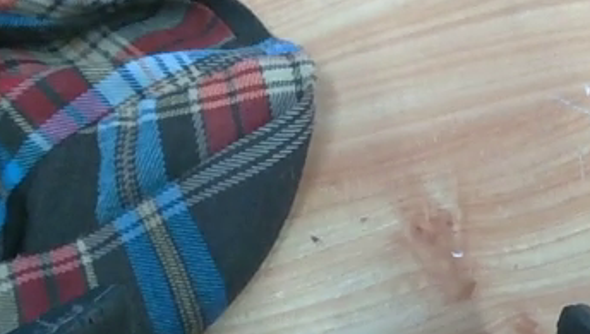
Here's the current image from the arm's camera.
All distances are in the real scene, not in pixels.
Between the point at <316, 182> and the point at <191, 134>, the distance is 3.8 centimetres.
Ranking the point at <575, 314> and the point at <220, 292> by depth, the farther comes out as the point at <220, 292>.
The point at <587, 173> appears at a camera distance of 19.3 centimetres.
Seen from the camera, the point at <114, 50> lies at a depth of 19.6 centimetres.
In this image, the depth of the point at <316, 182> is roughly 20.5 centimetres.
The depth of the point at <477, 192> is 19.6 centimetres.
